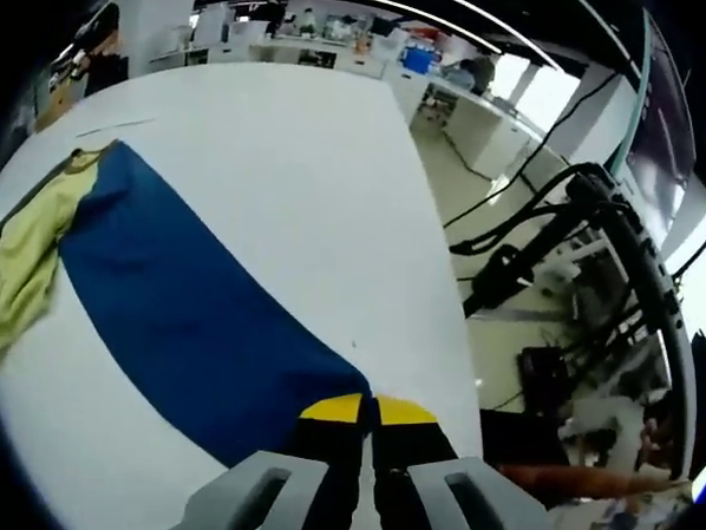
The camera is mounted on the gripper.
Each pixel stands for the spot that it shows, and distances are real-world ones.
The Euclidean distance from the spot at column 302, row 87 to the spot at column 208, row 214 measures forty-six centimetres.
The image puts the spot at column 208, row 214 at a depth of nineteen centimetres.
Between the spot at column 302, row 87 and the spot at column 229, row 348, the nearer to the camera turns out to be the spot at column 229, row 348.
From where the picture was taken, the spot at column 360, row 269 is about twenty centimetres away.
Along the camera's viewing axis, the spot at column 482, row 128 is two hundred twelve centimetres out.
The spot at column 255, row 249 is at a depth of eighteen centimetres.
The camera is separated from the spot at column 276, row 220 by twenty-one centimetres.
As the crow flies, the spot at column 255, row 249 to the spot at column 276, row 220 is four centimetres.
